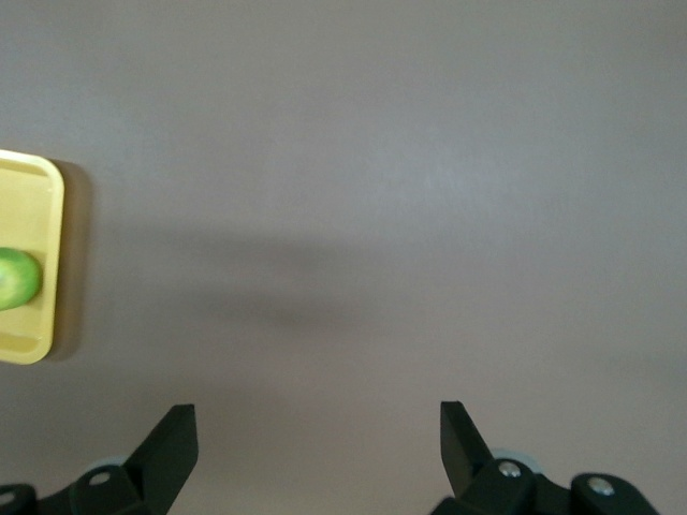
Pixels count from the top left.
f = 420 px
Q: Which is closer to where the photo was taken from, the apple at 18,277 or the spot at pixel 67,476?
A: the apple at 18,277
